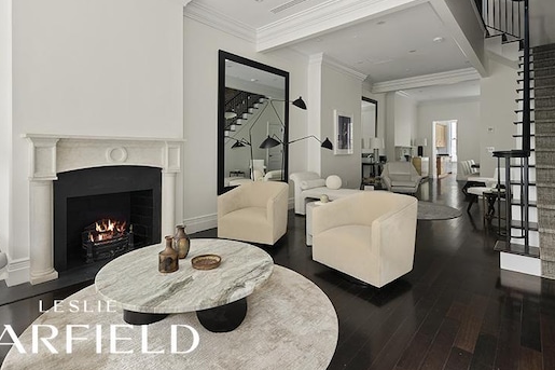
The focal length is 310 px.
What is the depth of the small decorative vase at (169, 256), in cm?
195.2
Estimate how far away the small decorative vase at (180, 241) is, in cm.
217.4
